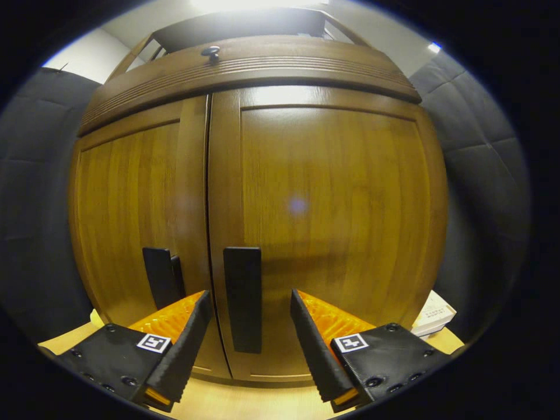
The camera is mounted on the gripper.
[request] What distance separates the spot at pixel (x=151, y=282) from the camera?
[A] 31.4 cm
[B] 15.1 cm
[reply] [B]
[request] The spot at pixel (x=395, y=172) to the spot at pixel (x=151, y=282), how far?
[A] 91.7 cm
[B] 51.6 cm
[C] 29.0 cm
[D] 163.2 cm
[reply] [C]
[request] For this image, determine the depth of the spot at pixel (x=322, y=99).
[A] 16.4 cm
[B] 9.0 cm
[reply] [A]
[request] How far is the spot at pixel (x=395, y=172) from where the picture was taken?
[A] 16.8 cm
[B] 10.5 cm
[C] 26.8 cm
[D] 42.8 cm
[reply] [A]
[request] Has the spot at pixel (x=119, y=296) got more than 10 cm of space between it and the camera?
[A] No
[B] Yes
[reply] [B]
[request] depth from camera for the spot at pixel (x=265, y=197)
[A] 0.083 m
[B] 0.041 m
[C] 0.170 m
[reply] [C]
